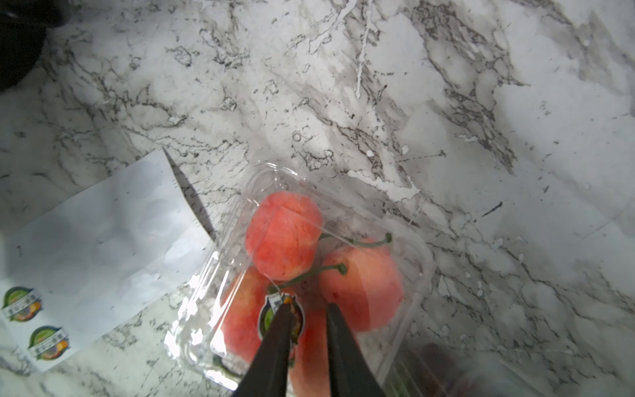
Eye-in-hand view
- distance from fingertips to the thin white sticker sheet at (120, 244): 12.4 cm
